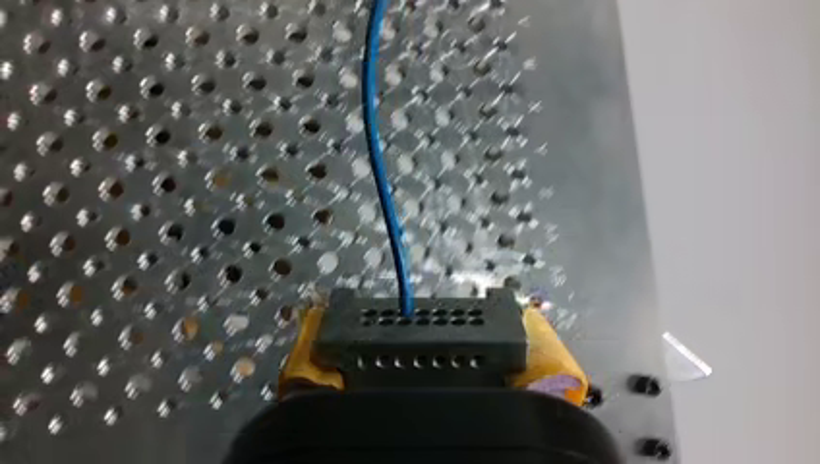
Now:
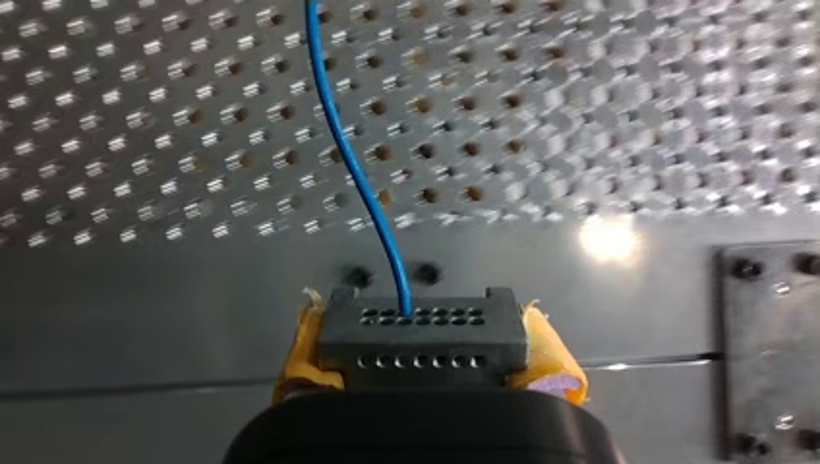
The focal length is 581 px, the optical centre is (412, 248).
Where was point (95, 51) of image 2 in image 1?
out of view
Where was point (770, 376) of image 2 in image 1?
out of view
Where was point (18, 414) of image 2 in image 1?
out of view
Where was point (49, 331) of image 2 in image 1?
out of view
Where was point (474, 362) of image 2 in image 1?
moved
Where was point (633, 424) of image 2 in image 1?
out of view
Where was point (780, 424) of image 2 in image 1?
out of view
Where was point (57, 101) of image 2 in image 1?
out of view
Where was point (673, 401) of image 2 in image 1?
out of view
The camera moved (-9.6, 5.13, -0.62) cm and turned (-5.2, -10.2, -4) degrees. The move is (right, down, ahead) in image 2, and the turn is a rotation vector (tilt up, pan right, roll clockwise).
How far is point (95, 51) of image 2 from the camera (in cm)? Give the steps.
Same point in image 1: out of view, so can't triangulate
Depth by eye: about 24.8 cm
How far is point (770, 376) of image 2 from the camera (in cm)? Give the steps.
Same point in image 1: out of view, so can't triangulate
Depth by eye: about 26.1 cm
